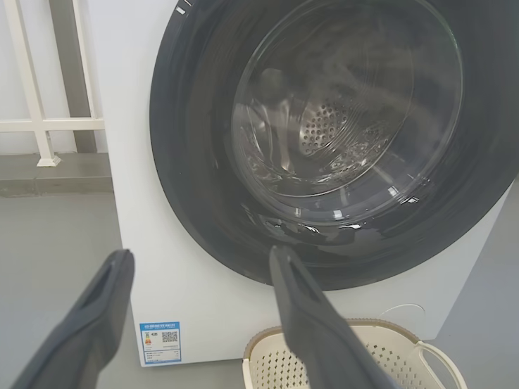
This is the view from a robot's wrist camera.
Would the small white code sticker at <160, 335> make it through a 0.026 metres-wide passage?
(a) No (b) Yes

(a) No

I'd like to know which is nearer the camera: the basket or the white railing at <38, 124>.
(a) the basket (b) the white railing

(a) the basket

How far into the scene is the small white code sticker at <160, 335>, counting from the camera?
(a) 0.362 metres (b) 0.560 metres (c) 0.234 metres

(b) 0.560 metres

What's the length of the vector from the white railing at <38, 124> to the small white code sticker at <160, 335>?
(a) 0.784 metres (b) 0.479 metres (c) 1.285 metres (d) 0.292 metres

(a) 0.784 metres

